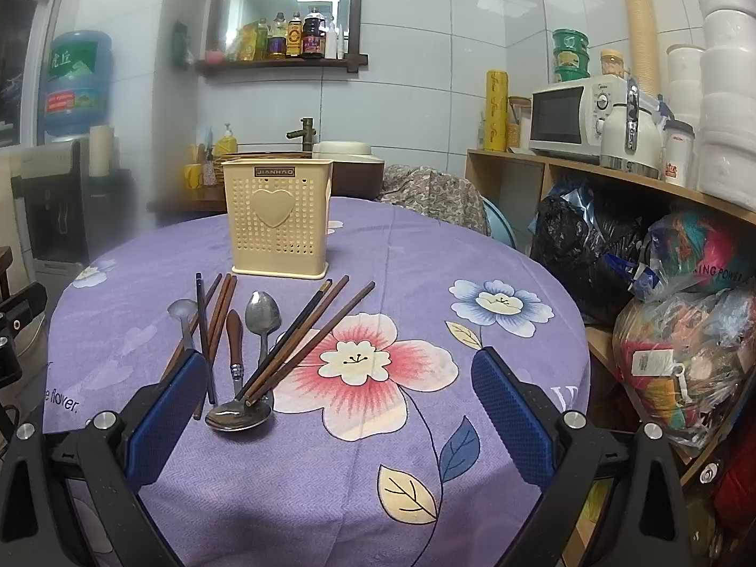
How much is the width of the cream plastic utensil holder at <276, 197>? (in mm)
approximately 135 millimeters

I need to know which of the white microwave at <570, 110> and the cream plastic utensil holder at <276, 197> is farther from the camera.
the white microwave

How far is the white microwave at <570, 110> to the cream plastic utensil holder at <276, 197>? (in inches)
approximately 37.7 inches

